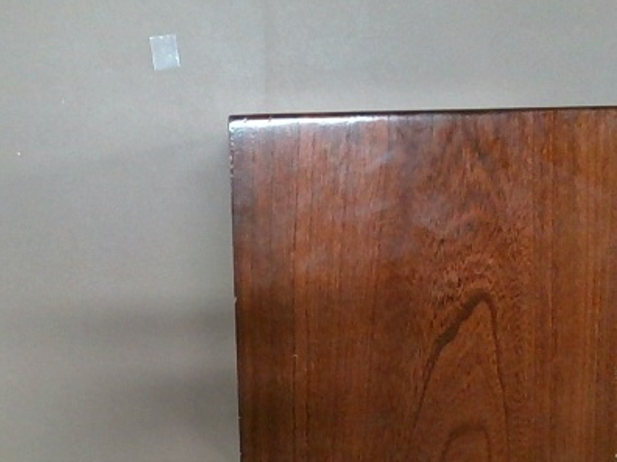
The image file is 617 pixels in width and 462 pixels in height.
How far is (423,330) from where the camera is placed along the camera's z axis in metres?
0.392

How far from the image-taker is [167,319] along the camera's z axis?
1.900 feet

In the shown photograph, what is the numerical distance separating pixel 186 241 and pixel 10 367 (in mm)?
219

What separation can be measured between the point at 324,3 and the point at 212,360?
1.156 feet

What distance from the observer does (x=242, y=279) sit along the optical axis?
0.373m

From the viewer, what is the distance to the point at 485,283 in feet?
1.292

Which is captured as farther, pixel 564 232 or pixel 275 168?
pixel 564 232

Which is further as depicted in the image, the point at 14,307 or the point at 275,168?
the point at 14,307

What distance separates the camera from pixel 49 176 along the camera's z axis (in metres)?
0.551

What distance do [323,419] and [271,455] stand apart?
4.2cm

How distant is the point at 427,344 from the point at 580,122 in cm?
16.4

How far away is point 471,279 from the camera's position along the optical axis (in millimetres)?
392

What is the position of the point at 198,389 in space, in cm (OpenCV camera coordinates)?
(-11.0, 16.0, 59.0)

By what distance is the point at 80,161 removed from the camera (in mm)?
554

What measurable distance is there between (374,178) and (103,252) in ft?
1.005

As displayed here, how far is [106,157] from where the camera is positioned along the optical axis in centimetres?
55.7

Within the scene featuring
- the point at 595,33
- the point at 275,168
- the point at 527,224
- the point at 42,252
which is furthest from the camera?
the point at 595,33

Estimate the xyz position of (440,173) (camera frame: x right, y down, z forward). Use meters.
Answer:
(0.079, -0.034, 0.383)

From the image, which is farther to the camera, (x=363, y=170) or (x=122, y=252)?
(x=122, y=252)

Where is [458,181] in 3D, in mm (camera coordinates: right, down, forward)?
(91, -30, 385)

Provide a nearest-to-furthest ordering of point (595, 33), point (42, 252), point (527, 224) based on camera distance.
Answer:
point (527, 224)
point (42, 252)
point (595, 33)

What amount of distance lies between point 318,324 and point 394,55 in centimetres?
30.6

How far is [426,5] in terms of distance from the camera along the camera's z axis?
58.1cm
